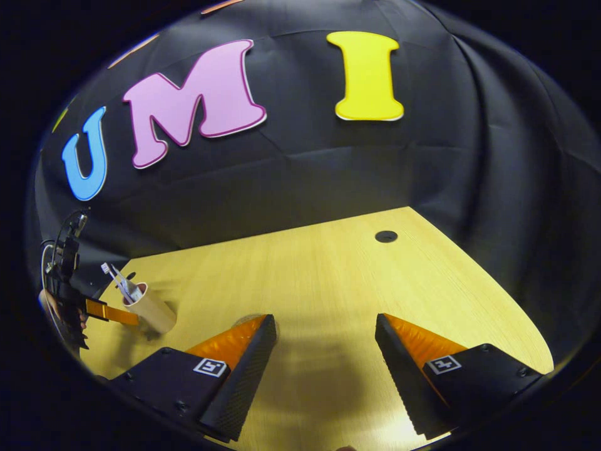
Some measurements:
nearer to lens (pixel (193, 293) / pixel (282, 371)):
pixel (282, 371)
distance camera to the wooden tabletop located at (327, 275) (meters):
0.376
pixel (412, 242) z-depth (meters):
0.401
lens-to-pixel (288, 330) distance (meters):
0.271
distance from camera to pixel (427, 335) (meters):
0.088
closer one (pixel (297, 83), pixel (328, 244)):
pixel (297, 83)
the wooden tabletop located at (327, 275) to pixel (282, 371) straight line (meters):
0.222
